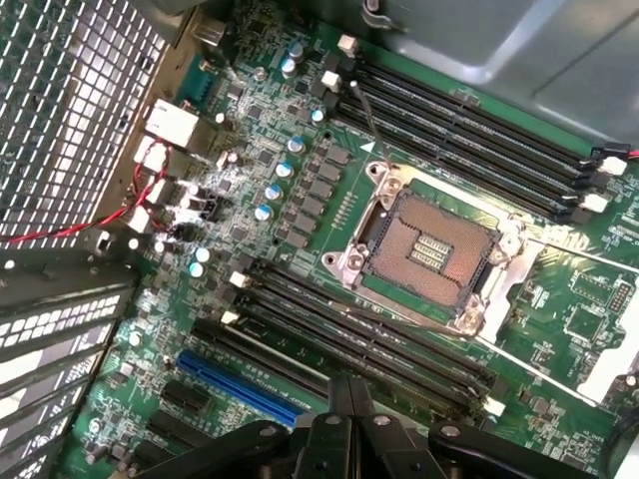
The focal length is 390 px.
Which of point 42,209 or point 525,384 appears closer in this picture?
point 42,209

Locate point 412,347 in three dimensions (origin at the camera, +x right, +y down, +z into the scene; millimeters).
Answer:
(52, 58, 218)

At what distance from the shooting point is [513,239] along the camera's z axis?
0.208 m

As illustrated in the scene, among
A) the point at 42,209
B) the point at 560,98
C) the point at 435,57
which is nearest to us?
the point at 42,209

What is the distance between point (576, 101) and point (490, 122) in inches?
1.54

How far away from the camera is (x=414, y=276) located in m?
0.216

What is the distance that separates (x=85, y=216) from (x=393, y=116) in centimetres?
16.7

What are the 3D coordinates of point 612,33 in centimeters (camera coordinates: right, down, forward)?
(10.5, -7.5, 13.9)

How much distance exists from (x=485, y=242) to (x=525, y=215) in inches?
1.04

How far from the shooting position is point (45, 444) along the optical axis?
21.7 cm

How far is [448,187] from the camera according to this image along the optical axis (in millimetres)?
215

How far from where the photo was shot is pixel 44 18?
127mm

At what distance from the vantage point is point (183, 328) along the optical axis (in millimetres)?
230

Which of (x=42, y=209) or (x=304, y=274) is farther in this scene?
(x=304, y=274)

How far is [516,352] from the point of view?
0.214 meters

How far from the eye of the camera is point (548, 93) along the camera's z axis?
190 millimetres

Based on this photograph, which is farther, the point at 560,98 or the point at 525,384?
the point at 525,384

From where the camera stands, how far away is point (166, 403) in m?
0.231

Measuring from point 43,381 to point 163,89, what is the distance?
0.517 feet

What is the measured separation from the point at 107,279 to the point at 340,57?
6.90 inches

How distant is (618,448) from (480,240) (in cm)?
13.3

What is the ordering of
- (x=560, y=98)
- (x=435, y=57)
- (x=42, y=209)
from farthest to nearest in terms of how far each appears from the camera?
(x=435, y=57) > (x=560, y=98) > (x=42, y=209)

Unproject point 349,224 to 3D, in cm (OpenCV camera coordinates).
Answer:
(1.7, -1.1, 22.1)
